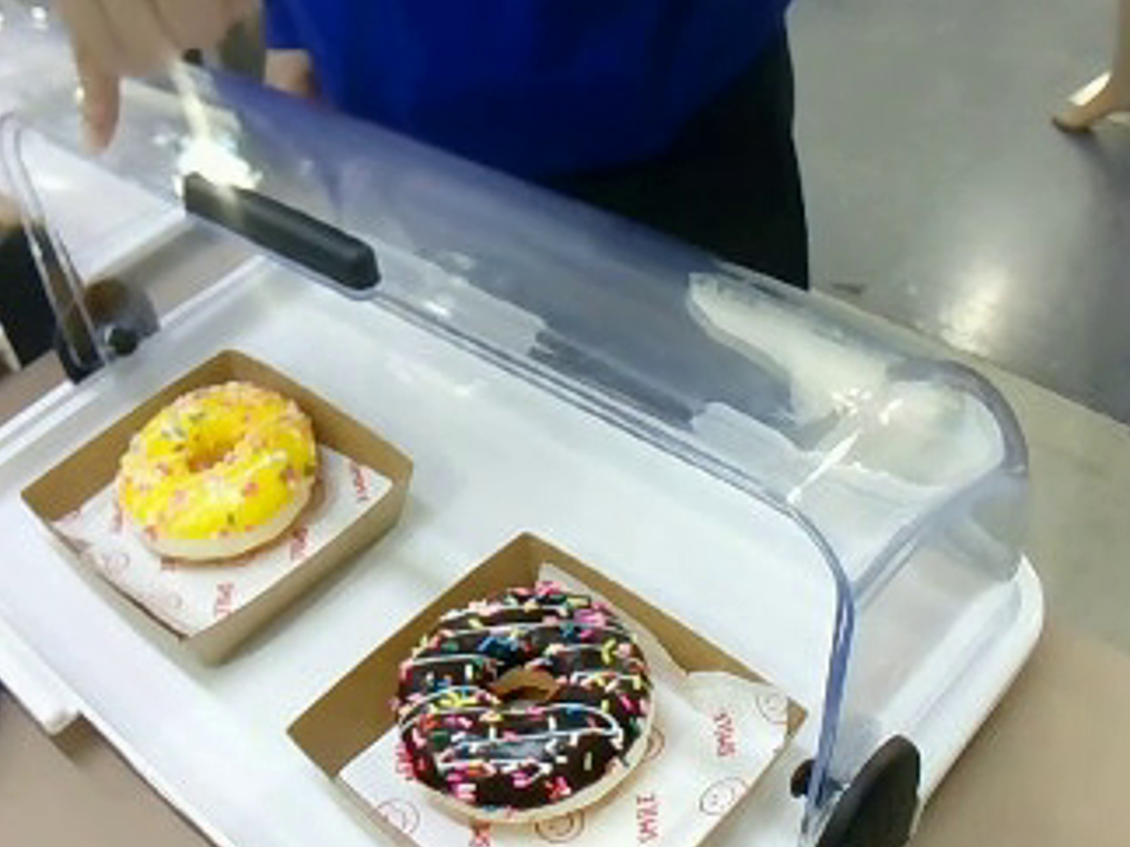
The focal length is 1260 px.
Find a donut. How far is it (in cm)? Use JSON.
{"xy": [519, 705], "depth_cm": 44.5}
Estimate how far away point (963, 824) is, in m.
0.433
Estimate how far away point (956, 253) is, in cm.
218.8
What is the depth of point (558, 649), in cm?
45.8
